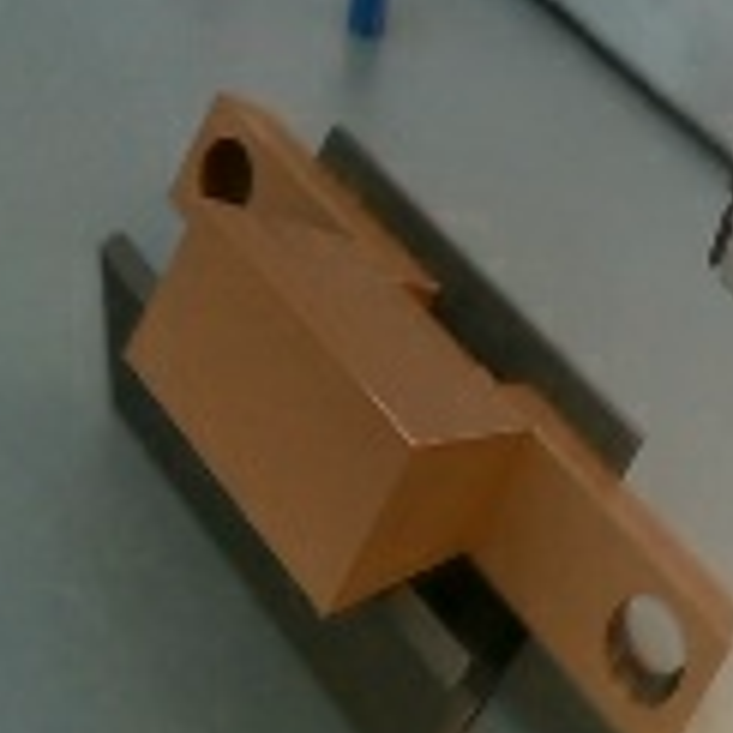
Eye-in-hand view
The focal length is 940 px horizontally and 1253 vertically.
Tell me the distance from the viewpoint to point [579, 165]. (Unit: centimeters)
Approximately 35.9 centimeters.
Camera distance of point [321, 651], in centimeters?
Depth: 24.0 centimeters.
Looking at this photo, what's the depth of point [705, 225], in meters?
0.352 meters.
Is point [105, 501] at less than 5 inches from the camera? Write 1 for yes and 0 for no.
0
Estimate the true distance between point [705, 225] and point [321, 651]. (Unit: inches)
My estimate is 8.0 inches.
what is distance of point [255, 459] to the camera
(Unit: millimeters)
That's 185 millimeters.
